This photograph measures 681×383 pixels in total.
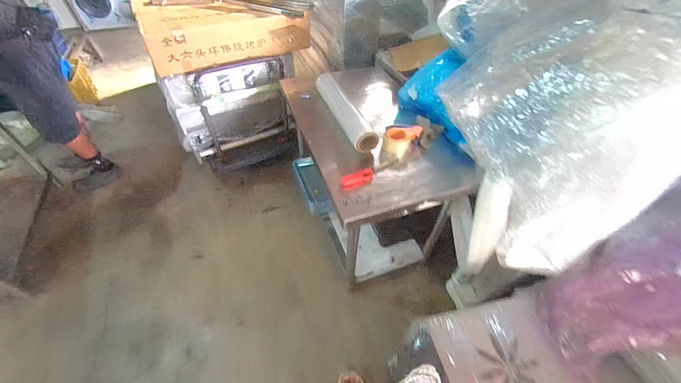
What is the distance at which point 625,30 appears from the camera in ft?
2.082

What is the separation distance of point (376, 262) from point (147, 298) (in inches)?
48.22

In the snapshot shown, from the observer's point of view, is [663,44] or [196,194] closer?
[663,44]

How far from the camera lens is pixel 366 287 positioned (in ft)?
5.066

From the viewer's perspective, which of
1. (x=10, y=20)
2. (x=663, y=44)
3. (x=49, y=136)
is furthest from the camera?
(x=49, y=136)

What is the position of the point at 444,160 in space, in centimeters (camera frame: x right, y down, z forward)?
(41.7, -12.5, 114.5)

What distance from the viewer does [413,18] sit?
67.03 inches

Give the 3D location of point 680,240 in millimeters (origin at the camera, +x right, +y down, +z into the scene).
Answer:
(1110, 161, 934)

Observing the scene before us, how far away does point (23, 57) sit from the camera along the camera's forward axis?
144.7cm

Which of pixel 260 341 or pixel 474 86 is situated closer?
pixel 474 86

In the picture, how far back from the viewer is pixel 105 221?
5.818ft

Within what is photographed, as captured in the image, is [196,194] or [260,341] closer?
[260,341]

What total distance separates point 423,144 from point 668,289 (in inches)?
33.85

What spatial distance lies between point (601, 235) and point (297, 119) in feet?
3.683

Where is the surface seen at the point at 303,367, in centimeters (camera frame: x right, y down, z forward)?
(-16.9, 80.1, 130.6)

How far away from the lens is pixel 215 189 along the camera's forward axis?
6.523 ft

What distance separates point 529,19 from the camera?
2.747 feet

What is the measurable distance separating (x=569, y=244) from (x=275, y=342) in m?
1.251

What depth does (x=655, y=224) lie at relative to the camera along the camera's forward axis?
983mm

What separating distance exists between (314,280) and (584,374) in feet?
3.598

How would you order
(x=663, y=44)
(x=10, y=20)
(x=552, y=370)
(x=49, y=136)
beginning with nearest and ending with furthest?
(x=663, y=44) < (x=552, y=370) < (x=10, y=20) < (x=49, y=136)

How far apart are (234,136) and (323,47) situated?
2.951ft

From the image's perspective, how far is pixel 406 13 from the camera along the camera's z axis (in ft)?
5.471
